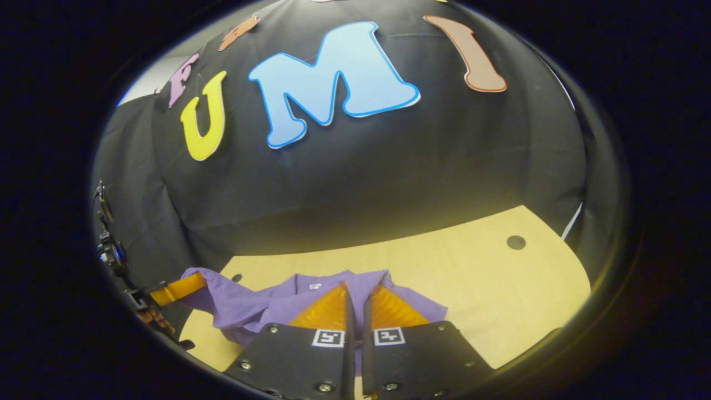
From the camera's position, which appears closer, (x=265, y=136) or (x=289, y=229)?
(x=265, y=136)

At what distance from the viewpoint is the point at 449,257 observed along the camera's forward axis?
34.2cm

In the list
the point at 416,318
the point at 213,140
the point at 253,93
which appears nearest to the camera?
the point at 416,318

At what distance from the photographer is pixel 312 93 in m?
0.290

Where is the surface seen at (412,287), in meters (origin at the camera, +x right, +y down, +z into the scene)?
(0.109, 0.185, 0.307)

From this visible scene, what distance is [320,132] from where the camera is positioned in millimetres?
333

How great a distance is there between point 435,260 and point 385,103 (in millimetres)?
381

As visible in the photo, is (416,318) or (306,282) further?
(306,282)

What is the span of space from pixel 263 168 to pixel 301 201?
0.462 ft

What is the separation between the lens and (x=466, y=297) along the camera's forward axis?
0.236m

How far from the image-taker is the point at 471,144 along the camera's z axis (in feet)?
1.016

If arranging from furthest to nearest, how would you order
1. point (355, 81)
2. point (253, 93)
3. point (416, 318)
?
point (253, 93) > point (355, 81) > point (416, 318)

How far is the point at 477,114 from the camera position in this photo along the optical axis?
271 mm

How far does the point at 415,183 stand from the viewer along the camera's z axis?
1.212 ft

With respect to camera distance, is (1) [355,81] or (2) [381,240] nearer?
(1) [355,81]

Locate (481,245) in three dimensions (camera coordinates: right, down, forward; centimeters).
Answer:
(28.9, 10.6, 33.1)

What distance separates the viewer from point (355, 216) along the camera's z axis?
43.0 cm

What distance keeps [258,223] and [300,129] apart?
337 mm

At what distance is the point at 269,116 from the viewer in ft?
1.086

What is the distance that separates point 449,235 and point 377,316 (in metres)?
0.390

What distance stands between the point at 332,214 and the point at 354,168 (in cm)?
14.4

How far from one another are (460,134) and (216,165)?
2.184ft

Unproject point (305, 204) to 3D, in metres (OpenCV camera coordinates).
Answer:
(-0.128, -0.002, 0.426)
